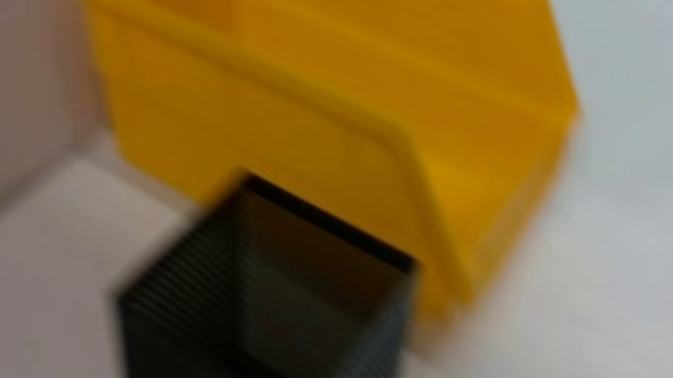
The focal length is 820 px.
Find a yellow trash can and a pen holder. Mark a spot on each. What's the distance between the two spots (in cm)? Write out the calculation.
Yellow trash can: at (323, 64), depth ≈ 48.3 cm
Pen holder: at (269, 334), depth ≈ 32.8 cm
Offset in the image plane ≈ 12.1 cm
Depth offset = 48.3 − 32.8 = 15.5 cm
Total distance = √(offset in the image plane² + depth offset²) = √(12.1² + 15.5²) = 19.7 cm
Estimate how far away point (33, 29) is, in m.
0.401
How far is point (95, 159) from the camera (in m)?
0.455
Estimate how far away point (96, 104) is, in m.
0.464
